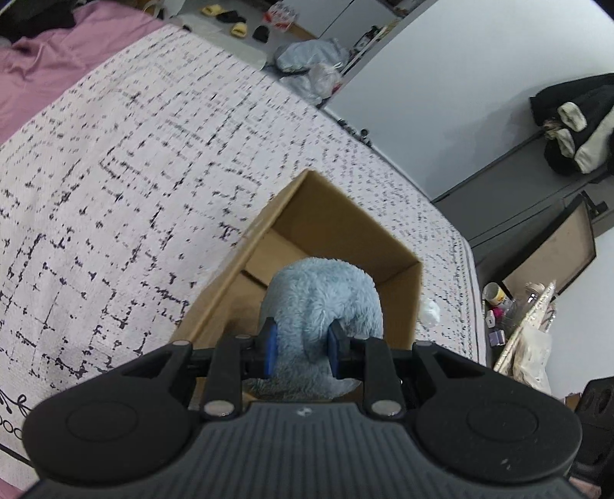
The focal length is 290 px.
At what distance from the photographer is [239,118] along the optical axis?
387 millimetres

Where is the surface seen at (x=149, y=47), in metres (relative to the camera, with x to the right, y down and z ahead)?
(-0.264, -0.362, 0.339)

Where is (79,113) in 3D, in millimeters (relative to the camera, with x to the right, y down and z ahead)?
(-273, -176, 234)

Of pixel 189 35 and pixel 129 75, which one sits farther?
pixel 189 35

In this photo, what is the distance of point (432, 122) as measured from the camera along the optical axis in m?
1.297

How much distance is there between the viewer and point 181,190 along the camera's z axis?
282mm

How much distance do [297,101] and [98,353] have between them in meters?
0.524

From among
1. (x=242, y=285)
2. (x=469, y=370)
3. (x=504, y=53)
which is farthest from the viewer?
(x=504, y=53)

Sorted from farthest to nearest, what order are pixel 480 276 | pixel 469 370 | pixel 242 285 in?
pixel 480 276 → pixel 242 285 → pixel 469 370

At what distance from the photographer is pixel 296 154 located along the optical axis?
0.428 metres

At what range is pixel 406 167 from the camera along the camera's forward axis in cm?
157.4

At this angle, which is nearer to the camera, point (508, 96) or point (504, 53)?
point (504, 53)

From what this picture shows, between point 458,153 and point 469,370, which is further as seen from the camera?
point 458,153

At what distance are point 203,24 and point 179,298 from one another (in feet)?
5.990

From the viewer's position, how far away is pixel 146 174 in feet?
0.850

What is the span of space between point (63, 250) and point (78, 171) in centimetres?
8.5

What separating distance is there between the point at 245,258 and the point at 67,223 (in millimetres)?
162

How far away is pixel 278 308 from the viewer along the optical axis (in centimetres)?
14.0

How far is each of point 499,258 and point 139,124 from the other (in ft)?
3.033

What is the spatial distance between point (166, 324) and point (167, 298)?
0.024 metres

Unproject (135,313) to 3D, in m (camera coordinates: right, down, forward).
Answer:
(-0.139, 0.047, 0.206)

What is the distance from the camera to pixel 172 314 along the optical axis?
0.226 metres

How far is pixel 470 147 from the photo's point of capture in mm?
1339
